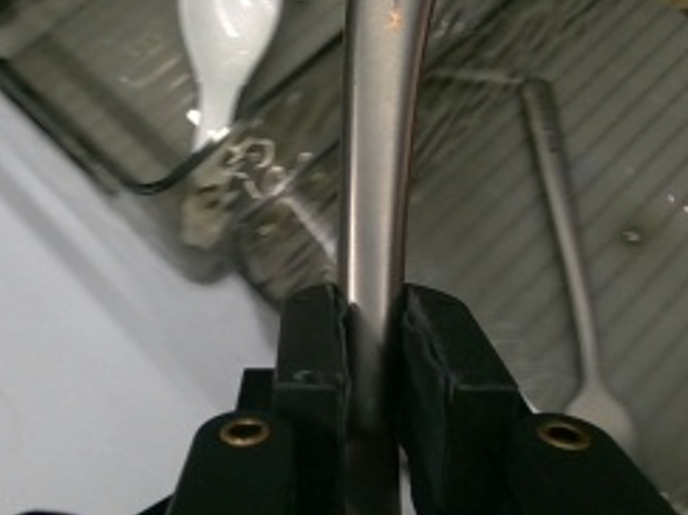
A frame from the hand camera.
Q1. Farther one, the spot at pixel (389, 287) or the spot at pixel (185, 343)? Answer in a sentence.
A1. Checking the spot at pixel (389, 287) against the spot at pixel (185, 343), the farther from the camera turns out to be the spot at pixel (185, 343).

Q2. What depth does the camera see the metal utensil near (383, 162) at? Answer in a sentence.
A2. From the look of it, the metal utensil near (383, 162) is 3.5 in from the camera.

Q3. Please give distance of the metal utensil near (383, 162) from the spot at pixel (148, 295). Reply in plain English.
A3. Straight-line distance, the metal utensil near (383, 162) to the spot at pixel (148, 295): 6.5 in.

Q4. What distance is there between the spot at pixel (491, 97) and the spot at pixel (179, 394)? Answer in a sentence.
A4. The distance of the spot at pixel (491, 97) from the spot at pixel (179, 394) is about 6.8 in.

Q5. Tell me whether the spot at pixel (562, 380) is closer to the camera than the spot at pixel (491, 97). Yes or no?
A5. yes

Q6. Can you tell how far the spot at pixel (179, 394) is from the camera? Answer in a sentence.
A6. The spot at pixel (179, 394) sits 8.5 in from the camera.

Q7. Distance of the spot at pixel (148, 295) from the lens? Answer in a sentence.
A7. Looking through the camera, the spot at pixel (148, 295) is about 9.1 in away.

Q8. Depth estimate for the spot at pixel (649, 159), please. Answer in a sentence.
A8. The z-distance from the camera to the spot at pixel (649, 159) is 10.0 in.

